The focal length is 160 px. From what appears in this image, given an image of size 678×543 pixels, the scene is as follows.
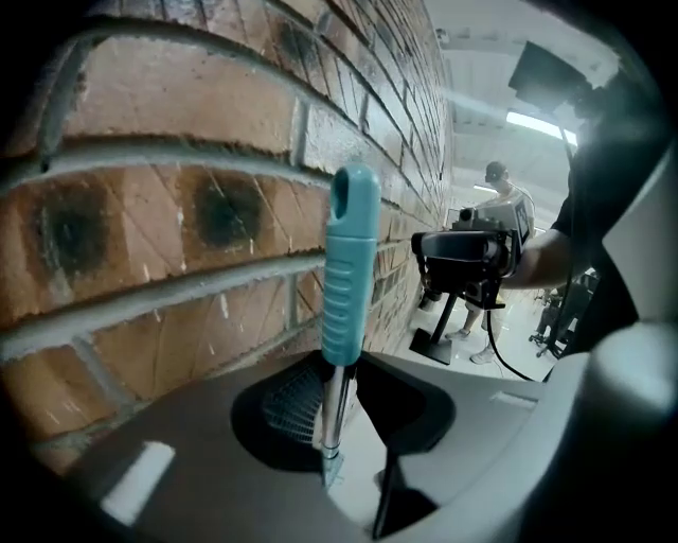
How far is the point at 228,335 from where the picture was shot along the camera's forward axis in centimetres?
8.0

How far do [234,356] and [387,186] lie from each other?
9.62 inches

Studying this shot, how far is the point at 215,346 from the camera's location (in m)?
0.074

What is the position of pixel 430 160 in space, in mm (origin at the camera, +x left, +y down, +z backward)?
(-307, -370, -431)

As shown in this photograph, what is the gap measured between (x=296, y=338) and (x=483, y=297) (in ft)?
0.762

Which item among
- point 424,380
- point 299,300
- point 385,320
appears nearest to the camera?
point 424,380

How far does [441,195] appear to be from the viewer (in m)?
1.010

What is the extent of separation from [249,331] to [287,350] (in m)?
0.048

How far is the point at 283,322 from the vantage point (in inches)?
4.56

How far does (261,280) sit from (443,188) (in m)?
1.453

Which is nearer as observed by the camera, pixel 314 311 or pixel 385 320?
pixel 314 311

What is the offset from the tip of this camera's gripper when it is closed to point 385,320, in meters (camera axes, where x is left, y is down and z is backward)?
(-0.121, 0.087, -0.319)

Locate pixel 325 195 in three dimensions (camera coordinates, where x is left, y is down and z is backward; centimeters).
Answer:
(1.0, -5.7, -11.4)

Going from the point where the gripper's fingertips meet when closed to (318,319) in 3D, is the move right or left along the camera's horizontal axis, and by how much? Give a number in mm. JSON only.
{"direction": "left", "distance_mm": 28}

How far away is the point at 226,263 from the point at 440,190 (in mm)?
1211

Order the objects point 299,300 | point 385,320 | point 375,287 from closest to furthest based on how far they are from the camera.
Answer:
point 299,300 → point 375,287 → point 385,320

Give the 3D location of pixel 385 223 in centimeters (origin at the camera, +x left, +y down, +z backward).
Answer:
(-6.8, -7.0, -22.5)

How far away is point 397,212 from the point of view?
0.264 metres

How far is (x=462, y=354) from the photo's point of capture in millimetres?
1329

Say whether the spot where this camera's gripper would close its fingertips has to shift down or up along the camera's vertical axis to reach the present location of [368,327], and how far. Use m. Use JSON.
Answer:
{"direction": "down", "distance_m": 0.060}

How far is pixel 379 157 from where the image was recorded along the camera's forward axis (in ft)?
0.532

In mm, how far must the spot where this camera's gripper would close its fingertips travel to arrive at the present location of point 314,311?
49

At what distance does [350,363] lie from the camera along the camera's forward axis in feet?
0.300

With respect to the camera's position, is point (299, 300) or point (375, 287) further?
point (375, 287)

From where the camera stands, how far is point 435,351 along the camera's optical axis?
53.09 inches

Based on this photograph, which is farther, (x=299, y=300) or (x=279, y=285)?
(x=299, y=300)

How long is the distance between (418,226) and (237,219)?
0.530 meters
